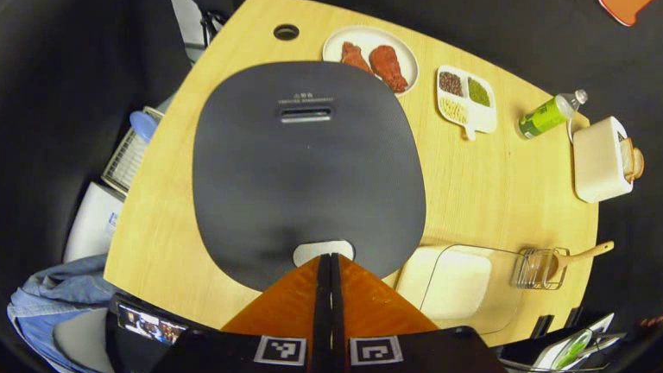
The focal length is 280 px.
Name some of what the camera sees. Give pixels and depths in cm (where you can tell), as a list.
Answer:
- wooden table [505, 193]: 48.4 cm
- dark grey rice cooker [306, 167]: 23.7 cm
- wooden spoon [590, 253]
- wire chopstick holder [535, 267]
- green bottle [548, 114]: 42.8 cm
- white rice container [457, 280]: 42.2 cm

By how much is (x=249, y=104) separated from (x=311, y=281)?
0.195 m

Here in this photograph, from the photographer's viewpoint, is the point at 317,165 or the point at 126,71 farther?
the point at 126,71

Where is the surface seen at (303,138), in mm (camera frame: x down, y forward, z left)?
(-48, 242, 25)

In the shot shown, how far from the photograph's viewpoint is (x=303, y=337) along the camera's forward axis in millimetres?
79

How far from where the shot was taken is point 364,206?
0.779 feet

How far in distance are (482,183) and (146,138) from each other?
46.62 inches

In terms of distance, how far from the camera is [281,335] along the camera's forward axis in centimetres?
7.9

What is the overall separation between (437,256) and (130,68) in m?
1.085

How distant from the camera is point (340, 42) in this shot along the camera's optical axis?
1.637 feet

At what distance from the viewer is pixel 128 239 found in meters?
0.362

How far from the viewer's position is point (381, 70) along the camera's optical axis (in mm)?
486

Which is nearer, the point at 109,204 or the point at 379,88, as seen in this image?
the point at 379,88

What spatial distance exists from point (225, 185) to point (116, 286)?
361mm

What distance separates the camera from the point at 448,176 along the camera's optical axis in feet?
1.545

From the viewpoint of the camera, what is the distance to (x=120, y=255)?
353 mm

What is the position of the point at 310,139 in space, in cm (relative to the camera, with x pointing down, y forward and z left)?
(-4.7, 24.3, 1.9)

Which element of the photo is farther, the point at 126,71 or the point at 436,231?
the point at 126,71
